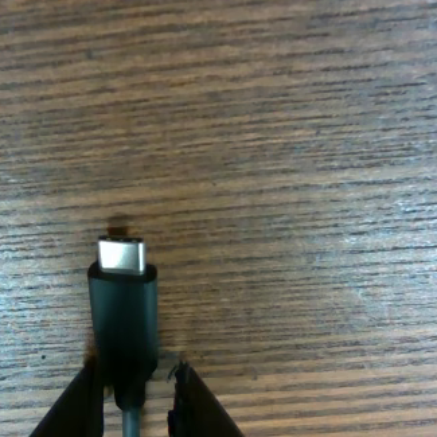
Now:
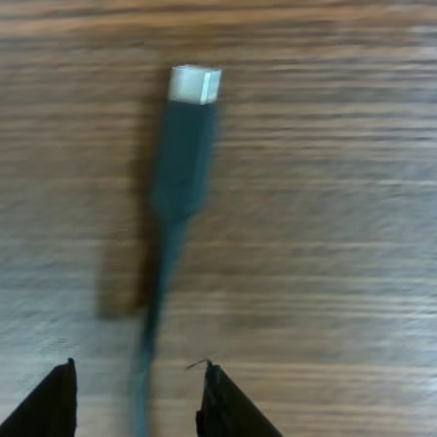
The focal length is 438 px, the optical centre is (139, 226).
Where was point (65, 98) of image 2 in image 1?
out of view
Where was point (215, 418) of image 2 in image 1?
on the gripper
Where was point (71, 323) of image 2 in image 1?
out of view
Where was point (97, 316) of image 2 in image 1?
out of view
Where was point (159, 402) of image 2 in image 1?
out of view
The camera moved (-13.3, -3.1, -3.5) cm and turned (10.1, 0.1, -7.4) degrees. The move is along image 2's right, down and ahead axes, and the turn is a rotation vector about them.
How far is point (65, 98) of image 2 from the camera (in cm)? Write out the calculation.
In image 1: out of view, so can't triangulate
Depth ≈ 9.5 cm
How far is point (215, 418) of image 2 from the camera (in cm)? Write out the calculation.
In image 1: it moves with the camera, so can't triangulate
Depth ≈ 7.7 cm
